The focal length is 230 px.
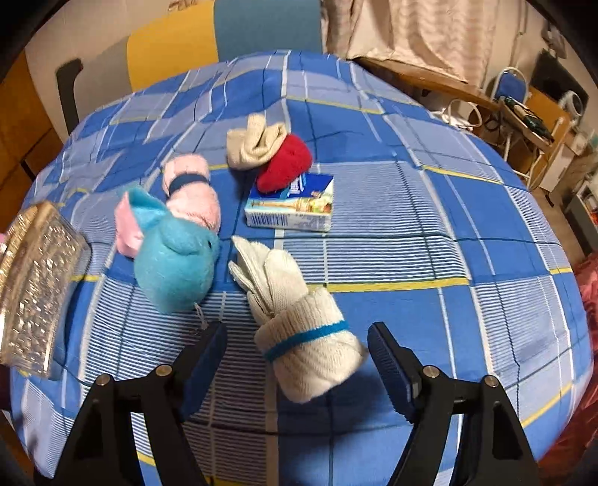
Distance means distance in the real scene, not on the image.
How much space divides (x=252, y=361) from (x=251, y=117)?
0.183 meters

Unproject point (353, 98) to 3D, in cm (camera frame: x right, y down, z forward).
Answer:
(9.8, -28.8, 32.2)

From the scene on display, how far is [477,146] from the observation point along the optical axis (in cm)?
28.7

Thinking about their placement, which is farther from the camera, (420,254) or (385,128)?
(385,128)

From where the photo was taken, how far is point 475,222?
197mm

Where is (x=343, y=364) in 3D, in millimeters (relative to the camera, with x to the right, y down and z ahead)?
(23, 52, 106)

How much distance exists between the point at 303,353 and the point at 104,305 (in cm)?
18.3

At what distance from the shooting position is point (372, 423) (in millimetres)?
115

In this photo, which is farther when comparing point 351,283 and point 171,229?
point 351,283

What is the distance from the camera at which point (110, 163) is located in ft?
0.980

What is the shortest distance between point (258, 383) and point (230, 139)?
0.782ft

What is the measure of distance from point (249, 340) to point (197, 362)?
7.6 cm

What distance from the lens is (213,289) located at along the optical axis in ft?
0.566

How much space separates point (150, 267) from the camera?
0.122m

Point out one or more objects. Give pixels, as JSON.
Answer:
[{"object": "desk", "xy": [430, 80]}]

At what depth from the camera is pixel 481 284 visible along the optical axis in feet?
0.526

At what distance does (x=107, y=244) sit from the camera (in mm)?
200

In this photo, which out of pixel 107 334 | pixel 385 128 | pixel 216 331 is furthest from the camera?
pixel 385 128
